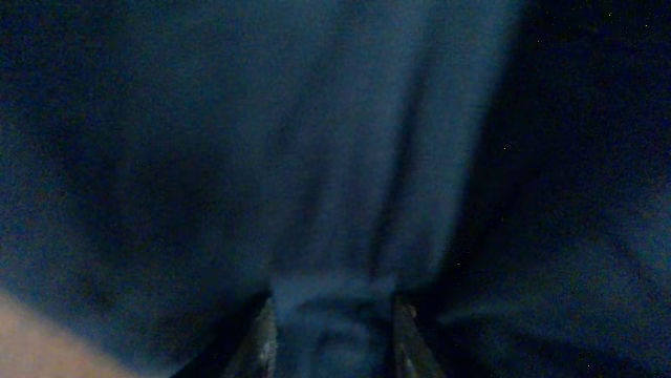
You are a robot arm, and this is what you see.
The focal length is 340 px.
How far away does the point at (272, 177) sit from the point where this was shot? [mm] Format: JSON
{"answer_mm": 92}
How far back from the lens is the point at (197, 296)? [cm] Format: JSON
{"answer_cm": 9.7}
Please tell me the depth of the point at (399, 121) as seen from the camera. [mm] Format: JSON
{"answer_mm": 91}
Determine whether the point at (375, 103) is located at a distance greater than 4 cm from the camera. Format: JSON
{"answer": true}
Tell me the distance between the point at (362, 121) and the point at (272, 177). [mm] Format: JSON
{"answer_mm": 29}
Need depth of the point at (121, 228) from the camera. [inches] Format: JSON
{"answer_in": 3.8}
